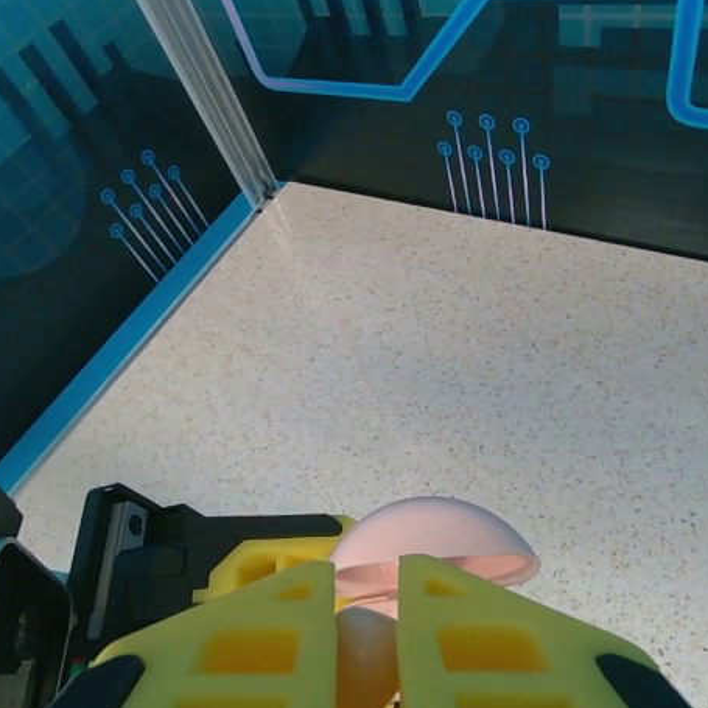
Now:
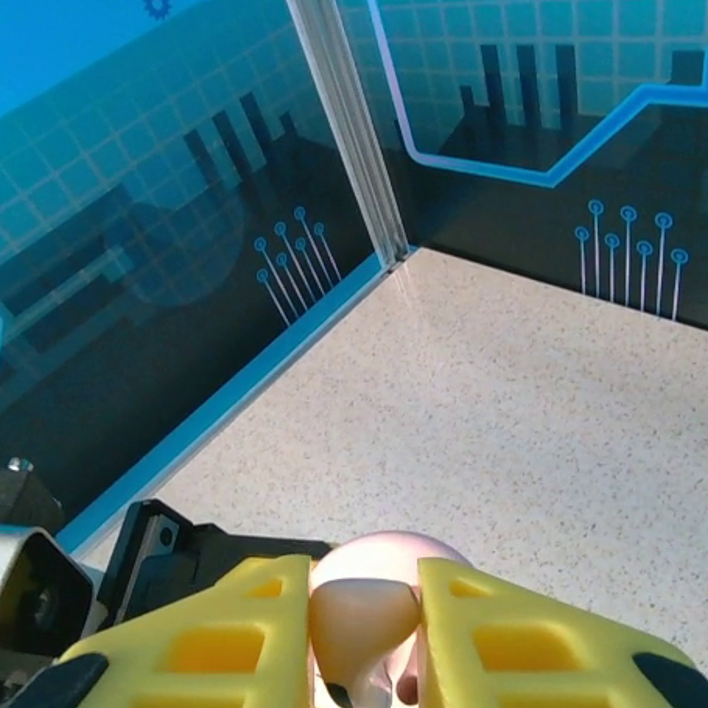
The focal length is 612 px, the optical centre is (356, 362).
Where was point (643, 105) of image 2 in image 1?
[484, 0]
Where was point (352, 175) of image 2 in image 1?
[201, 108]
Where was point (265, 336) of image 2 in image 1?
[132, 297]
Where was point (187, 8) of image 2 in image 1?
out of view
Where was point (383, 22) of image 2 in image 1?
out of view
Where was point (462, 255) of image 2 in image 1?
[332, 185]
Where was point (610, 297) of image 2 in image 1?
[482, 213]
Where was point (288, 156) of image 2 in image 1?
[122, 93]
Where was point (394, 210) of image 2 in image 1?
[254, 144]
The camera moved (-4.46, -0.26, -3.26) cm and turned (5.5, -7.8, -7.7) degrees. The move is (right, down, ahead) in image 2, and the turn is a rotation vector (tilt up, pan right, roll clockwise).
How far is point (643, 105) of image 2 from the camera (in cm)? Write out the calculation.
Match in image 1: (484, 0)
Lens distortion: small
With the camera's turn undone = (484, 0) rotated by (-5.5, 7.8, 7.7) degrees = (609, 87)
Parallax in x = 609 - 643 = -34 px
Pixels from centre = 609 - 356 = 253 px
Depth = (focal length * move right - pixels from centre * move ahead) / parallax = (612 * (-4.46) - 253 * (-3.26)) / (-34) = (-2729.52 - (-824.78)) / (-34) = -1904.74 / (-34) = 56.0 cm
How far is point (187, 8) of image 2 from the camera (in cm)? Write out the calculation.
Match in image 1: out of view, so can't triangulate
Estimated depth ≈ 64.8 cm
